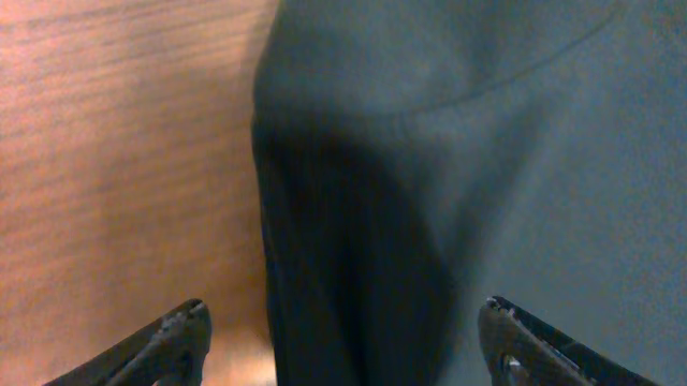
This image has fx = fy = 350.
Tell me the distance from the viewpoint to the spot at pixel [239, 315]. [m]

0.117 m.

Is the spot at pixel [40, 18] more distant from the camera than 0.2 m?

Nope.

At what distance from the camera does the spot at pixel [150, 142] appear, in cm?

12.0 cm.

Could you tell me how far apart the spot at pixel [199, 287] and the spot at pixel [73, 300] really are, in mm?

38 mm.

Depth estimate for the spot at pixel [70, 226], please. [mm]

112 mm.

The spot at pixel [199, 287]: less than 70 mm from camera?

Nope.

